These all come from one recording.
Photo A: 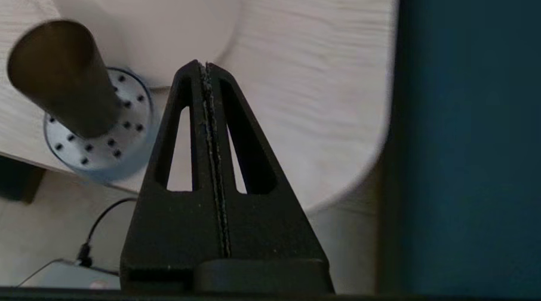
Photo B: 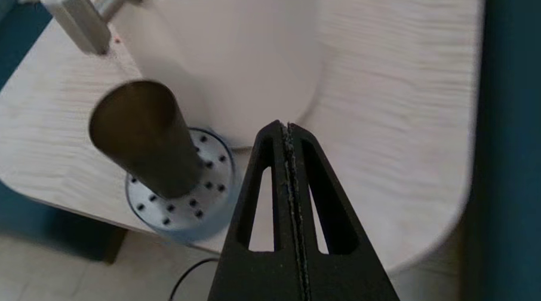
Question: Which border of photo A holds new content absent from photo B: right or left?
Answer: Right.

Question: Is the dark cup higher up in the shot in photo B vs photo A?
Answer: No.

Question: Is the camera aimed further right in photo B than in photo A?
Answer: No.

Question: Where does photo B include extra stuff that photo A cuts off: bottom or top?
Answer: Top.

